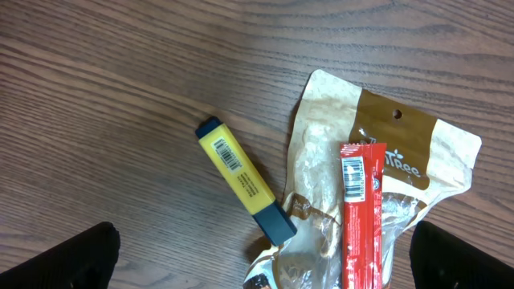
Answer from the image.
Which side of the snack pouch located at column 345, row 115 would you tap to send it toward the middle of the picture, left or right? right
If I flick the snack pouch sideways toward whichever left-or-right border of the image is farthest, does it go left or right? left
